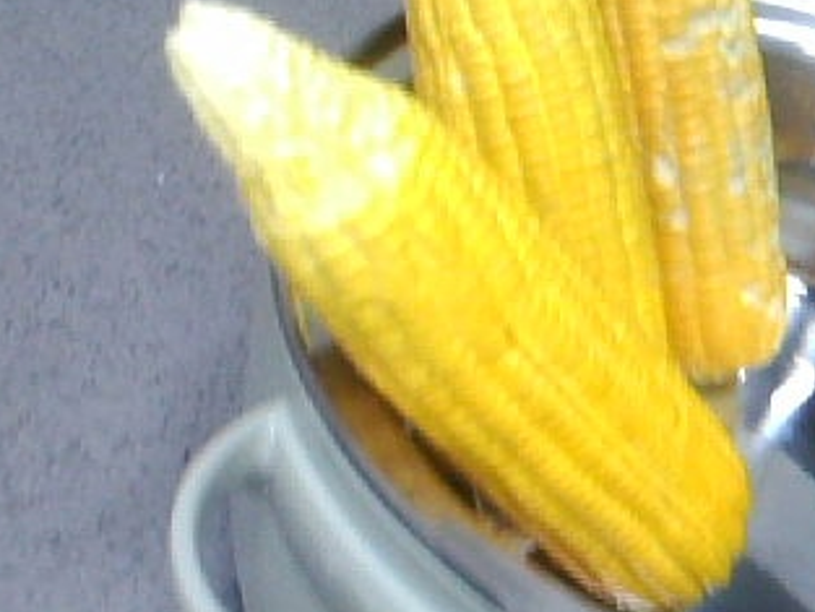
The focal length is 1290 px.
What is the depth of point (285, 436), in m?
0.25
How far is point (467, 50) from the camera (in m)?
0.29
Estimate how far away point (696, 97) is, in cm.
32.0
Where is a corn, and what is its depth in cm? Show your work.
Position in the image: (438, 282)
Opposite edges: (369, 379), (534, 213)
Apparent size = √((534 − 369)² + (379 − 213)²) = 234 px
Physical size ≈ 4.4 cm
Depth = focal length × physical size ÷ apparent size = 1290 × 4.4 ÷ 234 = 24.3 cm
